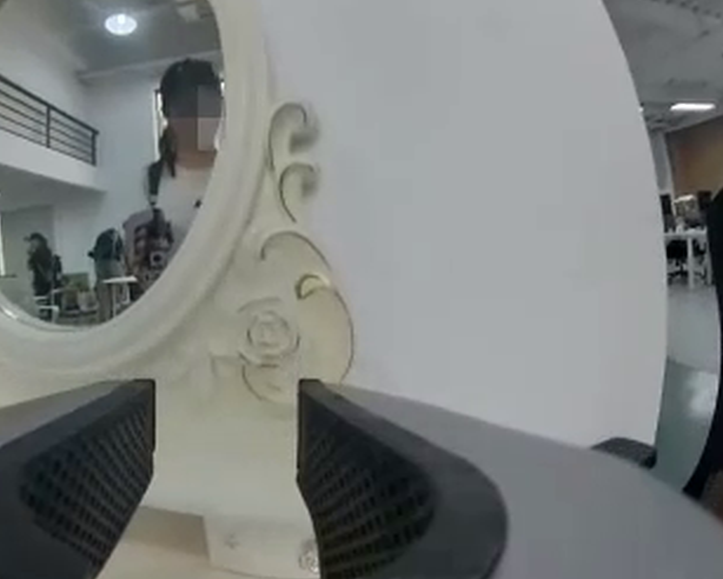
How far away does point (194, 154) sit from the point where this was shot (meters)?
0.345 meters

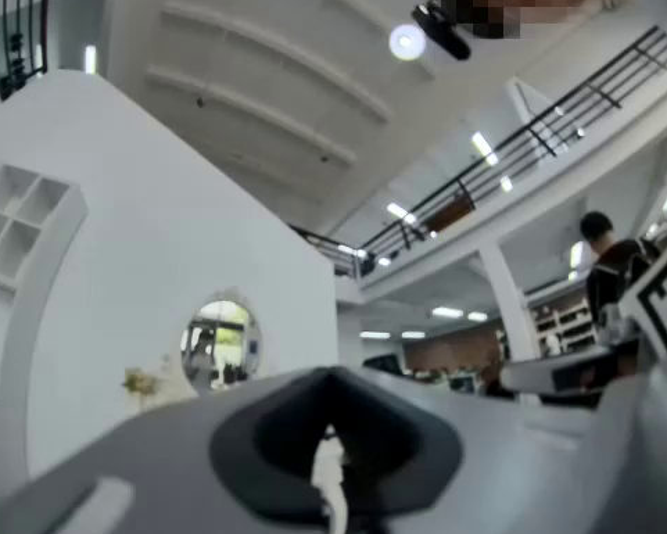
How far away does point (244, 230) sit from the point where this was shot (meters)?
1.449 meters

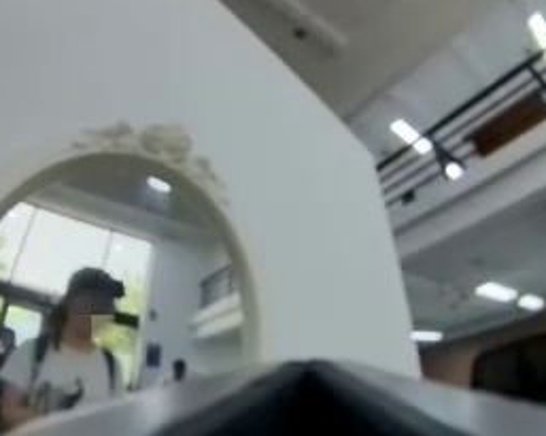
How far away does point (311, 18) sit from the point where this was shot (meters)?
4.450 meters

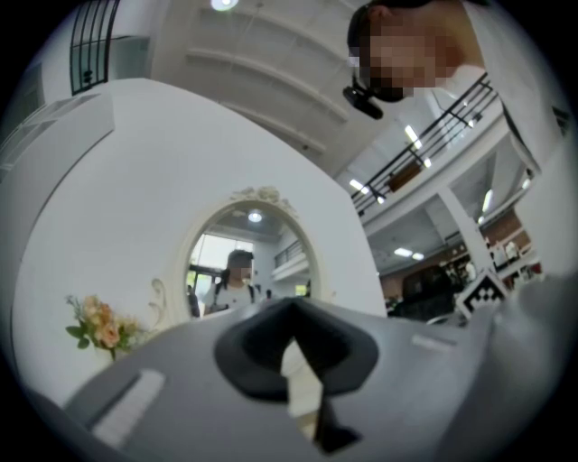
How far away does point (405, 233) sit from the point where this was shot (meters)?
3.103 meters

